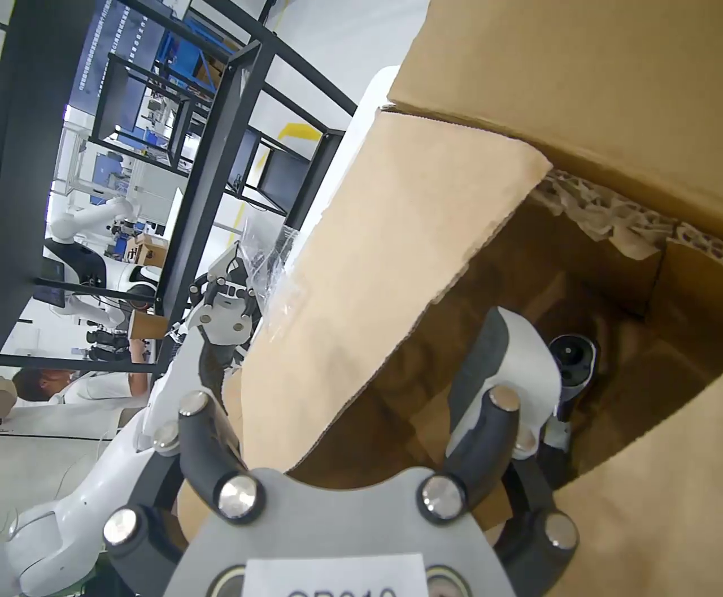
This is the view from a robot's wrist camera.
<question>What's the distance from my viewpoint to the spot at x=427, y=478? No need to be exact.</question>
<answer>It's about 6 centimeters away.</answer>
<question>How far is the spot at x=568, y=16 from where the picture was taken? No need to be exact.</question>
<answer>Depth: 8 centimeters.</answer>
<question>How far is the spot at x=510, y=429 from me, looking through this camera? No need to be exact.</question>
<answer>The depth is 7 centimeters.</answer>
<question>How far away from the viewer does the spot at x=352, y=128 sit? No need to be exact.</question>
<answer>I'd say 50 centimeters.</answer>
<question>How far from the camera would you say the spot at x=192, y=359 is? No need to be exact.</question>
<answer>It's 9 centimeters away.</answer>
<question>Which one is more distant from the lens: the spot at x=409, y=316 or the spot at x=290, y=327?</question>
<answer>The spot at x=290, y=327 is further away.</answer>
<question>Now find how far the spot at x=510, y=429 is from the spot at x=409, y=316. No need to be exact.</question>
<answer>That's roughly 5 centimeters.</answer>
